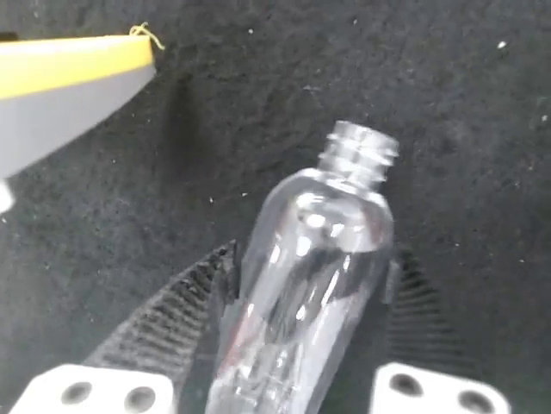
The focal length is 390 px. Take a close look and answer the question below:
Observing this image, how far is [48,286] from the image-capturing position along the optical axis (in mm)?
168

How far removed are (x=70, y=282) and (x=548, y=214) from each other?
0.602 ft

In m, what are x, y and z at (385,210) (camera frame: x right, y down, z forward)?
(0.037, 0.003, 0.126)

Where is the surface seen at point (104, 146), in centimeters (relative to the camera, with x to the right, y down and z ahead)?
(-6.4, -2.1, 15.2)

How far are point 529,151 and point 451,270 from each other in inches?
1.85

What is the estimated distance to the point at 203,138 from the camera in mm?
146

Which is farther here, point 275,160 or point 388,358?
point 275,160

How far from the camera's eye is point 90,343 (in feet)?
0.559

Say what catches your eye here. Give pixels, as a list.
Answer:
- clear bottle (318, 234)

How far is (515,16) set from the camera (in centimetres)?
12.2

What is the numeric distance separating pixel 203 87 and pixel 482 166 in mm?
100

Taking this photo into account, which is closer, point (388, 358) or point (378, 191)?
point (388, 358)

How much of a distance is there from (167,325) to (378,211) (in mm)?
70

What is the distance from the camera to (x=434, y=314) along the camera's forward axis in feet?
0.320

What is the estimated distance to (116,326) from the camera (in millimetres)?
166

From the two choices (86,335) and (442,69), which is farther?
(86,335)

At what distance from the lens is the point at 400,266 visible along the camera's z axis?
4.54 inches

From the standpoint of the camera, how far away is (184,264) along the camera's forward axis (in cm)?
15.6
